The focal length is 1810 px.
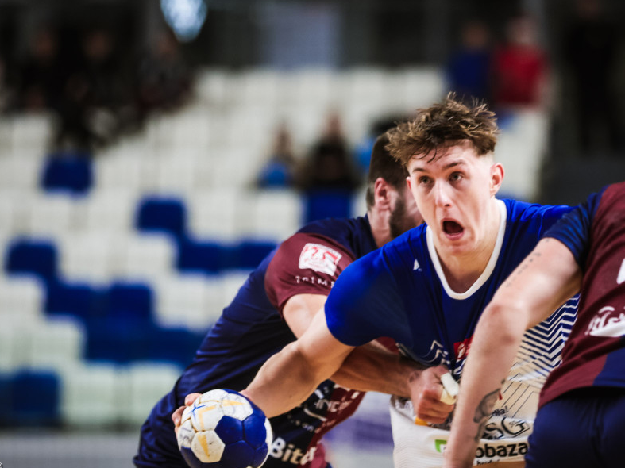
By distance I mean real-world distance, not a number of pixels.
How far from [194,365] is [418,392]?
180cm

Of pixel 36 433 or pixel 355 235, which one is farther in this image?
pixel 36 433

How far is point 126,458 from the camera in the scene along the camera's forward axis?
14.5m

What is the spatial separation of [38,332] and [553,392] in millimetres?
12198

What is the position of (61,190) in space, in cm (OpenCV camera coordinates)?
(-281, -48, 2035)

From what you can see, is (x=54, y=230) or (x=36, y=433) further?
(x=54, y=230)

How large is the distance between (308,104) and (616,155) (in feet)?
13.3

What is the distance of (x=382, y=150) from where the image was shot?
23.3 feet

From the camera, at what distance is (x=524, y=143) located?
1835cm

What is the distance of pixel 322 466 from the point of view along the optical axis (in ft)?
24.8

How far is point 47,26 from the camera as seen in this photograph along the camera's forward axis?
2458 cm

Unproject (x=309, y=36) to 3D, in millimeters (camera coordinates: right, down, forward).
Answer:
(-46, -2872, 26416)

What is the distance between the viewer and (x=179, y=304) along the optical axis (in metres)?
17.1

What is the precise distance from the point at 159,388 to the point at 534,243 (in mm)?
9948

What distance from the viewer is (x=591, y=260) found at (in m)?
4.68

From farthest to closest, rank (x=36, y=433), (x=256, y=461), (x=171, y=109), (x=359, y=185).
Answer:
(x=171, y=109) → (x=359, y=185) → (x=36, y=433) → (x=256, y=461)

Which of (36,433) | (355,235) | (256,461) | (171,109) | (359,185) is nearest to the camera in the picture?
(256,461)

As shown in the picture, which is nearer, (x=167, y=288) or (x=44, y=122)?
(x=167, y=288)

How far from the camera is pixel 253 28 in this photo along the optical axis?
26.8 metres

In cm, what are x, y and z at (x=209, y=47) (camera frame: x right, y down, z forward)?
(-154, -278, 2715)

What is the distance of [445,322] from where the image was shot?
18.7 ft

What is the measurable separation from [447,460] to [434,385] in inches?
34.7

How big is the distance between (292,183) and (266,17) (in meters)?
7.89
